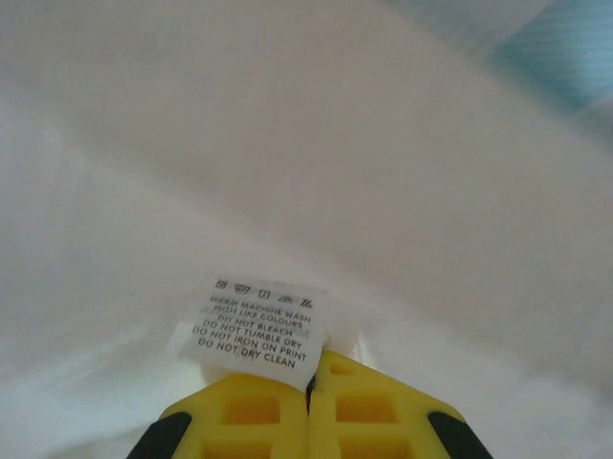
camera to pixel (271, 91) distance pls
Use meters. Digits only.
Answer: 0.232
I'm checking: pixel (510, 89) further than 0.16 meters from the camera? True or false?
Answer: true
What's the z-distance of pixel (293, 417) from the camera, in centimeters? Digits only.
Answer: 6.3
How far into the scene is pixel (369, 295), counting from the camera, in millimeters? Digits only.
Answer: 224
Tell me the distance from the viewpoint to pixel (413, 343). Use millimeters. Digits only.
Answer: 225
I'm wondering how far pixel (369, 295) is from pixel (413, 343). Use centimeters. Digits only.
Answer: 4.0
